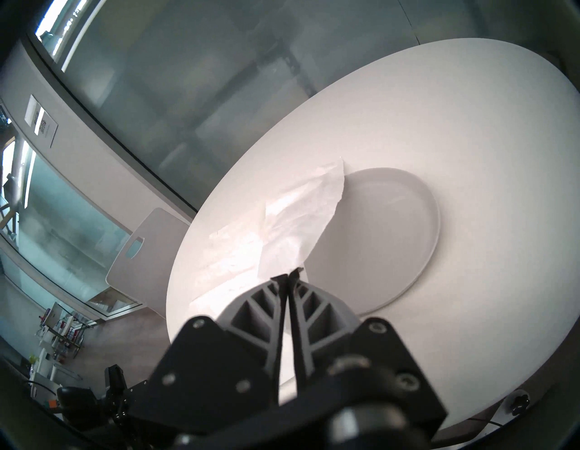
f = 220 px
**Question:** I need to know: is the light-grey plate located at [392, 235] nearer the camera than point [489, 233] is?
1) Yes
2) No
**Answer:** 2

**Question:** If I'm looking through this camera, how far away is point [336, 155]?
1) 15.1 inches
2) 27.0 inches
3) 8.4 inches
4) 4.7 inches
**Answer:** 1

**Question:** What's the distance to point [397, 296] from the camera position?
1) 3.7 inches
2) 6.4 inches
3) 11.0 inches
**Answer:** 2

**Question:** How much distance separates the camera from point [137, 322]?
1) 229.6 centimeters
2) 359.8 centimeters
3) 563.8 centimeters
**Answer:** 1

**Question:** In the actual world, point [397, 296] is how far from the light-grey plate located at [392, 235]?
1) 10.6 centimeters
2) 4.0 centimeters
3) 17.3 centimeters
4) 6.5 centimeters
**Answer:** 4

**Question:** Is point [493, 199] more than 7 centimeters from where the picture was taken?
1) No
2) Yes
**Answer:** 2

